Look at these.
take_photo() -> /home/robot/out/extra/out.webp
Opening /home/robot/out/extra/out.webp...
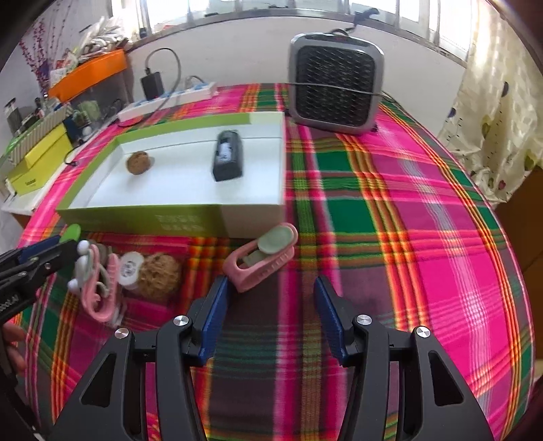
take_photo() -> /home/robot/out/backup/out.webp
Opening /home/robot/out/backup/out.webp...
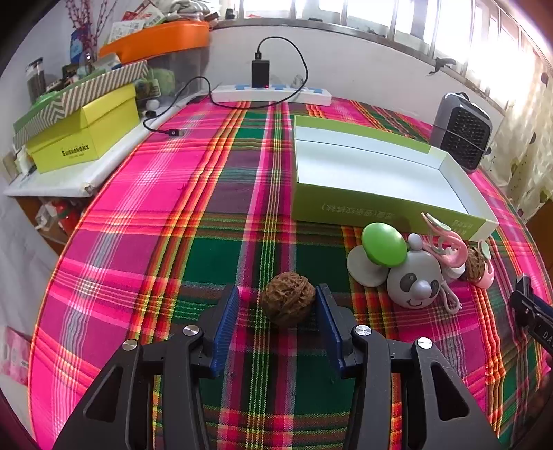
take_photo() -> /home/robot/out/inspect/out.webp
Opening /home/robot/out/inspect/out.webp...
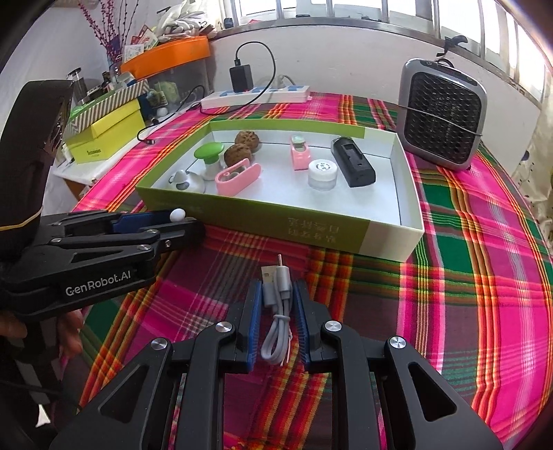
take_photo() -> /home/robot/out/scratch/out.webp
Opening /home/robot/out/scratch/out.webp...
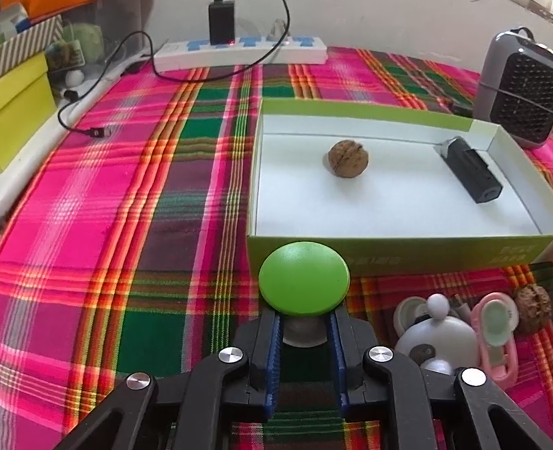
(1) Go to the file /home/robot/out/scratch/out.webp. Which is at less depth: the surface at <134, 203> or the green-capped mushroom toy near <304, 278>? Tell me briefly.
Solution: the green-capped mushroom toy near <304, 278>
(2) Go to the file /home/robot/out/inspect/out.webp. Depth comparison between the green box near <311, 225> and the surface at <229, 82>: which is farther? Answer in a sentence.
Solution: That would be the surface at <229, 82>.
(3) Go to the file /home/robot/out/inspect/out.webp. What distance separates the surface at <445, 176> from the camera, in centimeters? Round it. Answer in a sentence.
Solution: Its depth is about 19 centimeters.
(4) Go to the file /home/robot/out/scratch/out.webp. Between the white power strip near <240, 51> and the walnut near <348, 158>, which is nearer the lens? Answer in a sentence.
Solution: The nearer one is the walnut.
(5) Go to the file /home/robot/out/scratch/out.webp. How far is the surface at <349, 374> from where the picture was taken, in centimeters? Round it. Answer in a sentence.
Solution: It's roughly 7 centimeters from the lens.
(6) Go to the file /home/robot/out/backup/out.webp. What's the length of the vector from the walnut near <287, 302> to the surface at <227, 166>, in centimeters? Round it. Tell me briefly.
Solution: Just about 16 centimeters.
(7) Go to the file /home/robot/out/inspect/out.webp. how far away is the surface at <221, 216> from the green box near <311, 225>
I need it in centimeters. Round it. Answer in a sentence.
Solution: It's about 7 centimeters.
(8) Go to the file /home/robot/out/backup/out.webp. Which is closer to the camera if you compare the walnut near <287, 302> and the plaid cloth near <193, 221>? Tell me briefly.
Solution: The walnut, by the look of it.
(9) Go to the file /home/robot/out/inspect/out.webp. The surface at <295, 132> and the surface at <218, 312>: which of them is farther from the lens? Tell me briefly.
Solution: the surface at <295, 132>
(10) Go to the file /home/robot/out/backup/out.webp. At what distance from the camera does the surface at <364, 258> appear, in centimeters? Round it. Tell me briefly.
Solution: Close to 14 centimeters.
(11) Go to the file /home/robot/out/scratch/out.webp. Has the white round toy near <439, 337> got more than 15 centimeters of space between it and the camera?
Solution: No
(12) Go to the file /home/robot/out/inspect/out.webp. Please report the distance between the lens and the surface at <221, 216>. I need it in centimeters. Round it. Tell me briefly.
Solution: Maybe 16 centimeters.
